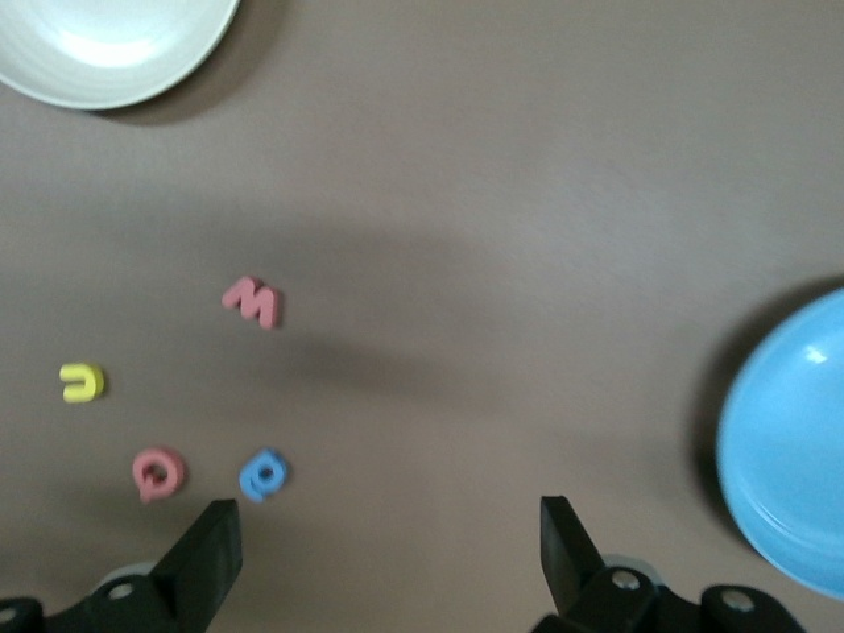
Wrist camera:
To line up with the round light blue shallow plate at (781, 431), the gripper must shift right.
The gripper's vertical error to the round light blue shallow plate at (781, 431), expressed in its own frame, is 2.7 cm down.
